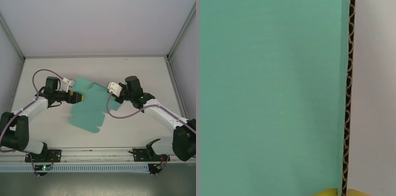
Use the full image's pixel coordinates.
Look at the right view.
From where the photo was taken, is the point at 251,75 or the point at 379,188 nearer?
the point at 251,75

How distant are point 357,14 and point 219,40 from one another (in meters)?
0.28

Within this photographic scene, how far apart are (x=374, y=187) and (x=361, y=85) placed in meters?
0.13

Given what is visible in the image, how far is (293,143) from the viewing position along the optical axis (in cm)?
12.1

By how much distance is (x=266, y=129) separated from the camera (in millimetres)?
134

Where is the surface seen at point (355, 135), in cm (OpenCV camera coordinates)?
(6.9, 4.5, 28.1)

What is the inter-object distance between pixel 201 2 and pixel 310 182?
13.6 centimetres

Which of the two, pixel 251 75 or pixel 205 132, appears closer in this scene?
pixel 251 75

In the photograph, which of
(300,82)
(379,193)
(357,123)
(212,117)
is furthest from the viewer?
(357,123)

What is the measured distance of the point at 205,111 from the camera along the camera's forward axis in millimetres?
176

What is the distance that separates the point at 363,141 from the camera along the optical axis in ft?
0.92

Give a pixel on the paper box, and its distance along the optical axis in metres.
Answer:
[252, 85], 0.142 metres

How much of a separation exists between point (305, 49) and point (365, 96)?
0.22 metres

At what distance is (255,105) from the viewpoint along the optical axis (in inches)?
5.51

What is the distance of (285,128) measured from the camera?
12.4cm

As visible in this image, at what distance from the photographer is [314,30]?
0.351 ft

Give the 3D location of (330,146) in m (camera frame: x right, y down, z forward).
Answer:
(0.014, 0.021, 0.103)

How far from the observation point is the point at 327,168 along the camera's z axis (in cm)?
10.4
